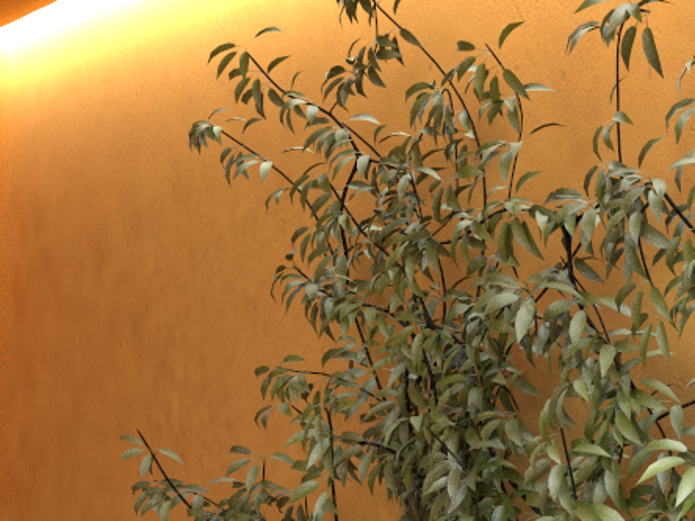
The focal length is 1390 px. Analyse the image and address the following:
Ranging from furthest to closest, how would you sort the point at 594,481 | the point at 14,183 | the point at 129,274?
the point at 14,183, the point at 129,274, the point at 594,481

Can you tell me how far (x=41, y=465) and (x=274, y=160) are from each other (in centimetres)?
215

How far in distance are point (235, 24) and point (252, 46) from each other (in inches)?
5.5

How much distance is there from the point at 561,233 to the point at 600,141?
22 cm

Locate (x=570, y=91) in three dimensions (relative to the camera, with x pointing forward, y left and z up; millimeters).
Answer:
(3015, -479, 362)

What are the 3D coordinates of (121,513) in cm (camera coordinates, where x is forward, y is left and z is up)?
(492, 81, -91)

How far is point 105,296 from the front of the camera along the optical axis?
5.09 meters

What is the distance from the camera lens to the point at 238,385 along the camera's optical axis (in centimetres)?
422

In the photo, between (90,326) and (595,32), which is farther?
(90,326)

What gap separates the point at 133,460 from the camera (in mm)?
4841

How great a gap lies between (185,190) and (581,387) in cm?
260

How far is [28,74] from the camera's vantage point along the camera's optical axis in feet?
19.1

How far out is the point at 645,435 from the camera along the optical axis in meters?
2.53

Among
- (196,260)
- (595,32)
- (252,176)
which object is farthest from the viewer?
(196,260)

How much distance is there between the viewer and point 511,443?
257 cm

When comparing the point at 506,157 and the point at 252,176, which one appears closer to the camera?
the point at 506,157

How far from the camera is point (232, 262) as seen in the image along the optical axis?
4.27 m

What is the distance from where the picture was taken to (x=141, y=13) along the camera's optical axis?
4.89 metres

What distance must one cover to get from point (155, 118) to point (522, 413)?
83.9 inches

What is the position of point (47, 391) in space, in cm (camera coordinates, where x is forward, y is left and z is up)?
(555, 120, -53)

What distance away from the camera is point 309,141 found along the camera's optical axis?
340 cm

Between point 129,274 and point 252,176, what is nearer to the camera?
point 252,176

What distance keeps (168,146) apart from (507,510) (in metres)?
2.32
